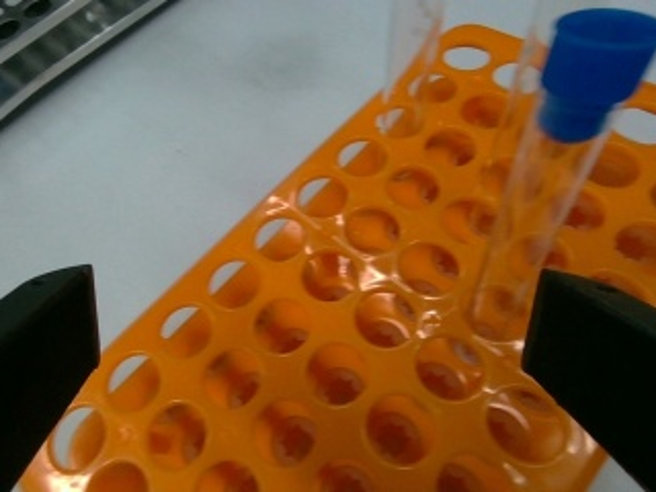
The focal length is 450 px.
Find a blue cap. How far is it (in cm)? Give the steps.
Position in the image: (609, 37)
Edges: (552, 47), (630, 93)
Size in pixels = √((630 - 552)² + (93 - 47)²) = 91 px
Actual size ≈ 1.5 cm
Distance from the camera = focal length × actual size / size in pixels = 450 × 1.5 / 91 = 7.4 cm
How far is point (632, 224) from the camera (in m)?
0.136
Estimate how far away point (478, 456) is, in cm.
11.4
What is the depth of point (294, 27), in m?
0.286
